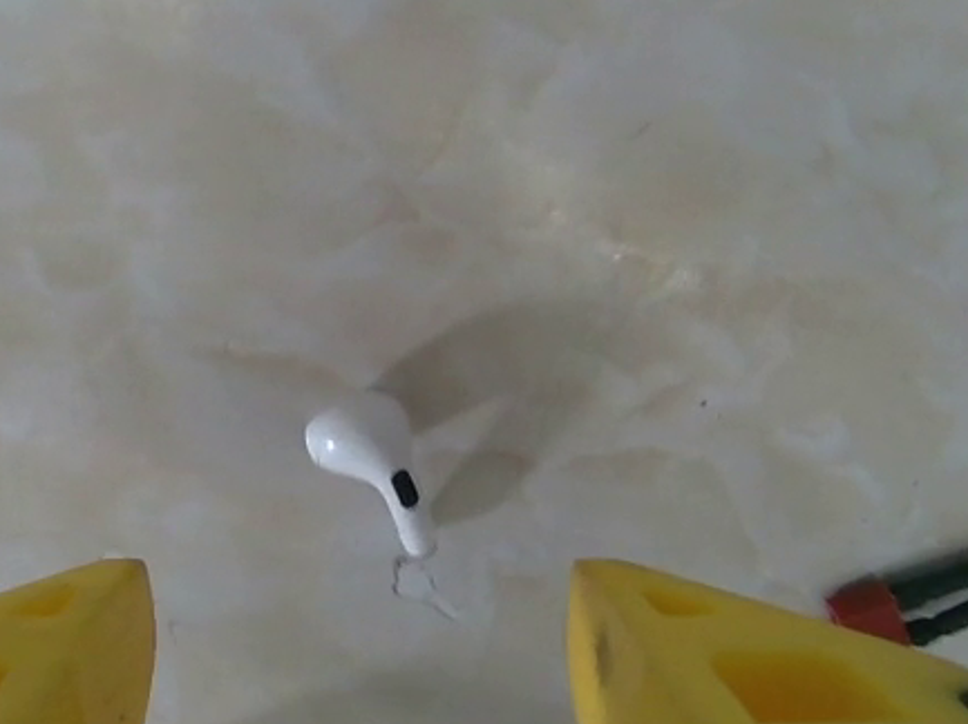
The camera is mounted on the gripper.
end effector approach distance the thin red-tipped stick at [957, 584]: 4.7 centimeters
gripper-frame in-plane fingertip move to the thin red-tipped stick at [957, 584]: 10.8 centimeters right, 4.6 centimeters down
